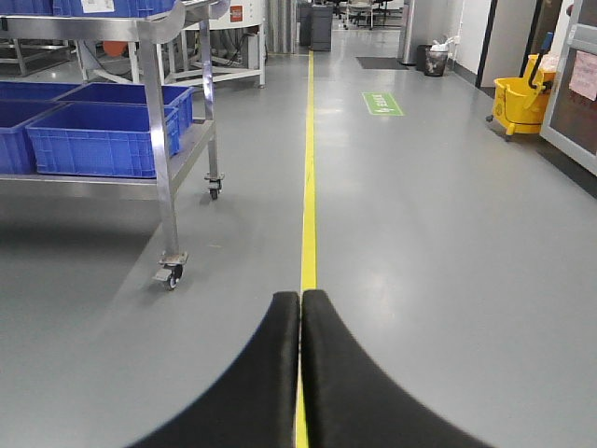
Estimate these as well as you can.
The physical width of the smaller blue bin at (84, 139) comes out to 0.39 m.
